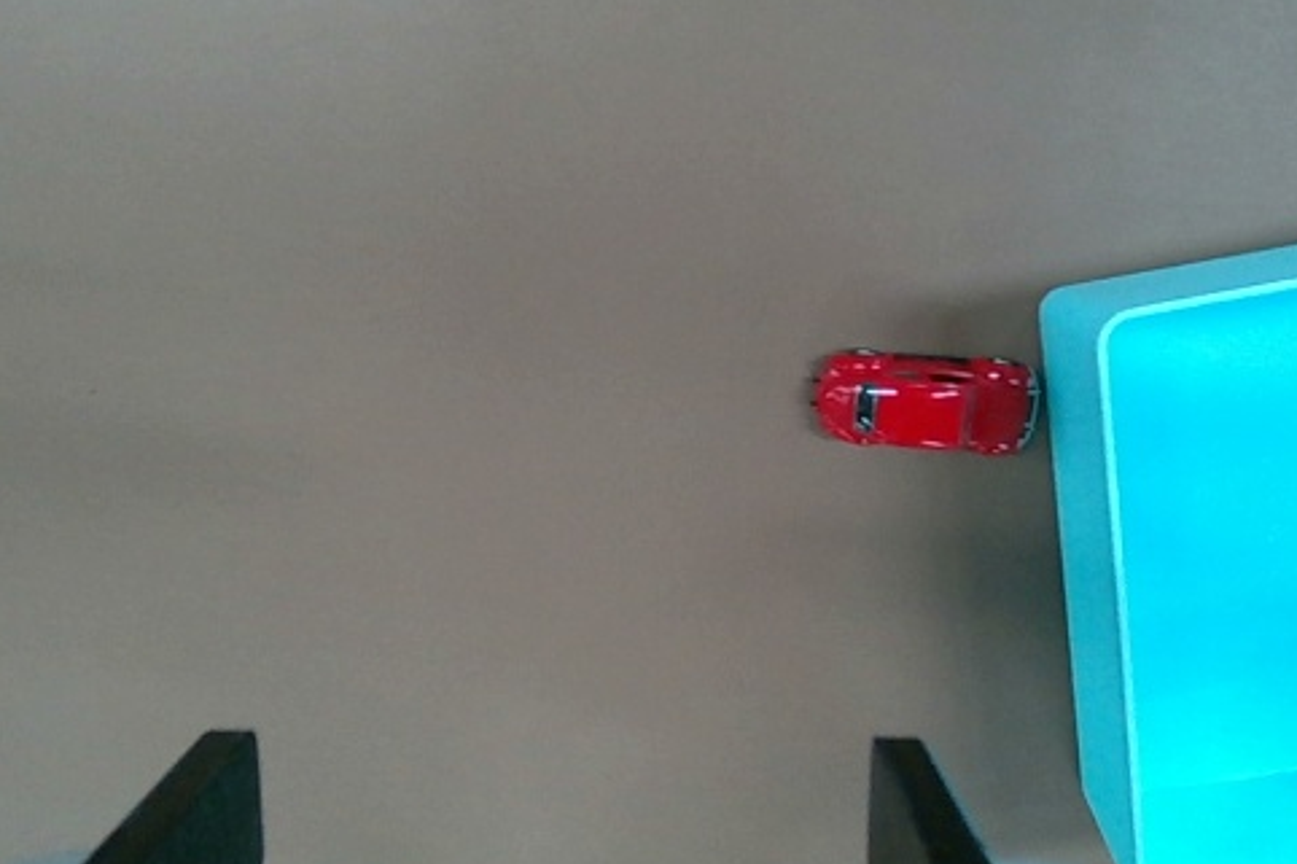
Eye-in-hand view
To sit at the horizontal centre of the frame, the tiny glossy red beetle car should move left.
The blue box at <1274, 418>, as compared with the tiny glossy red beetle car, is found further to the right in the image.
